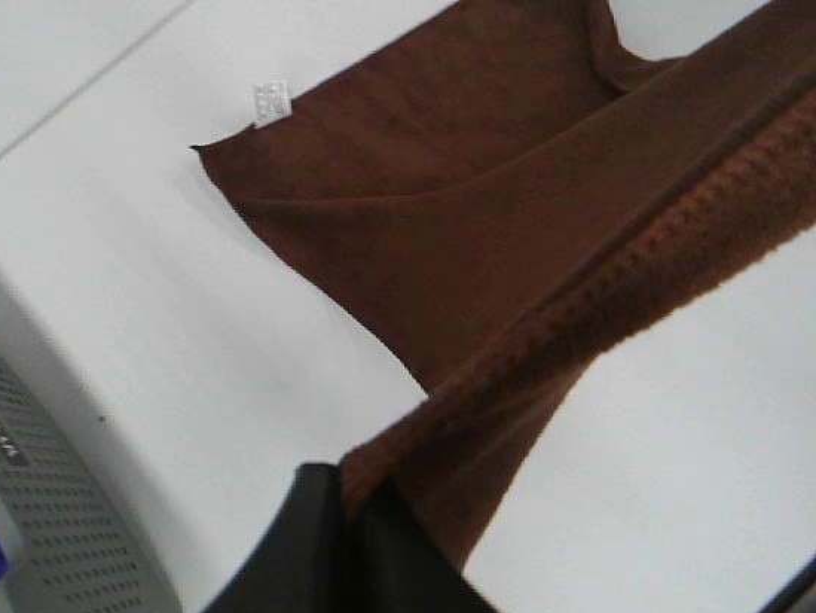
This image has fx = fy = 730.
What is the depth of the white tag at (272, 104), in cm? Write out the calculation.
Physical size ≈ 3.1 cm
Opposite edges: (272, 81), (272, 121)
Size in pixels = 121 − 81 = 40 px
Depth = focal length × physical size ÷ size in pixels = 730 × 3.1 ÷ 40 = 56.6 cm
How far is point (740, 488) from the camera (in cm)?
43.3
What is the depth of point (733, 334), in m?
0.453
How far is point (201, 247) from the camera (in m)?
0.520
